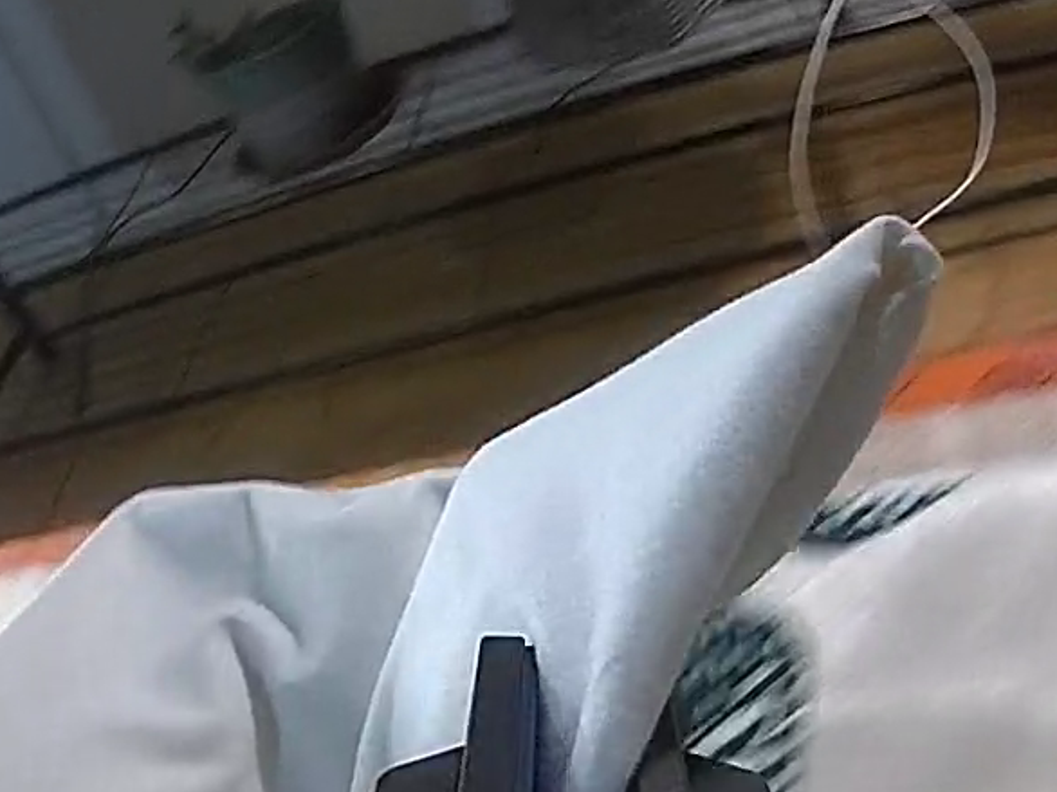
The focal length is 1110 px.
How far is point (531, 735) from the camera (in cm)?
9.9
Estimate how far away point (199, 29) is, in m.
0.97
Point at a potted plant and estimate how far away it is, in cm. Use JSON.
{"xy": [285, 64], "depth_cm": 94.4}
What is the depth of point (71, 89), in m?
1.44
